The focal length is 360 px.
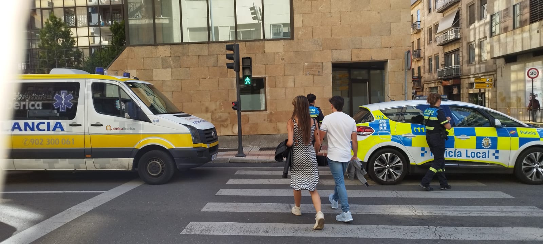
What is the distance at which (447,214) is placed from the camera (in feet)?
16.8

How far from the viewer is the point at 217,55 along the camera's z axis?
13516 millimetres

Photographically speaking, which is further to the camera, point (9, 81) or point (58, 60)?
point (58, 60)

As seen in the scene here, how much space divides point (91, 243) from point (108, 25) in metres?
29.5

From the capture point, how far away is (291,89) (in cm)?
1345

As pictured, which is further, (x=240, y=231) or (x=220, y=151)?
(x=220, y=151)

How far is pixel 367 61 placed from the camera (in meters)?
13.2

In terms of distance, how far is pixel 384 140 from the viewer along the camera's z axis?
269 inches

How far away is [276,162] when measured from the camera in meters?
10.4

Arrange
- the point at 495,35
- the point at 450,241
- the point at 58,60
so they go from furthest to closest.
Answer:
the point at 495,35 > the point at 58,60 > the point at 450,241

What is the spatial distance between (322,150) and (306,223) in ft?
23.1

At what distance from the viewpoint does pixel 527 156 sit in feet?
22.1

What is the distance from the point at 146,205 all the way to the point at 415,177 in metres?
5.38

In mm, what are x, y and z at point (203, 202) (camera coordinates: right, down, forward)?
(-1117, 1324, 5953)

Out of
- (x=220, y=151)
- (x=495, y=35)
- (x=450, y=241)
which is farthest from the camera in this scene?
(x=495, y=35)

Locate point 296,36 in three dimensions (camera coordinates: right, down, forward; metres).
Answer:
(0.91, -3.17, 13.36)

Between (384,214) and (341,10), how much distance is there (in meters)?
9.74

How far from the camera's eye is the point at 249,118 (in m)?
13.6

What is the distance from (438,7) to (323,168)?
34620 millimetres

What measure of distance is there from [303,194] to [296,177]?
1822mm

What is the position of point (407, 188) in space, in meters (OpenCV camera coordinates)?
(2.51, 1.23, 6.68)

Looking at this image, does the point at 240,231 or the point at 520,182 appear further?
the point at 520,182

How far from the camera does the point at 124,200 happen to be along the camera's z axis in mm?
6137
